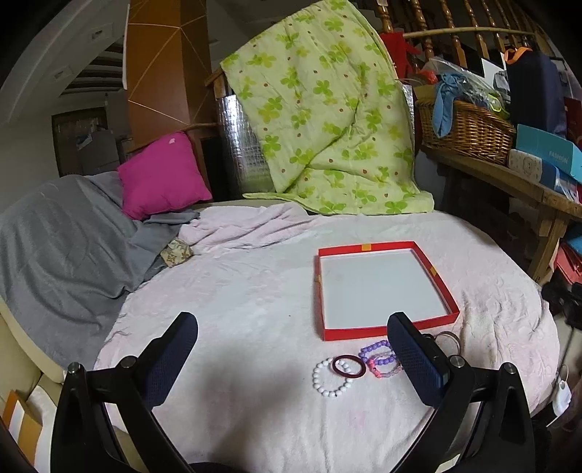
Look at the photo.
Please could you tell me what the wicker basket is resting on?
The wicker basket is on the wooden bench.
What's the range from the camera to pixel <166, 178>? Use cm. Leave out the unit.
76.9
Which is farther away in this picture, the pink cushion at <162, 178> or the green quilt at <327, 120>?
green quilt
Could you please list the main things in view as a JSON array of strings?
["red-rimmed white tray", "bracelets and hair ties", "white sheet", "pink cushion", "grey blanket", "green patterned cloth", "wicker basket", "wooden bench", "black gripper fingers"]
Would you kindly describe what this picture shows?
A robot gripper's black fingers point towards a white-covered surface with small loops and beaded bands on it, in a cluttered room.
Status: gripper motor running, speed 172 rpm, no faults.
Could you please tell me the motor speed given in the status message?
172 rpm
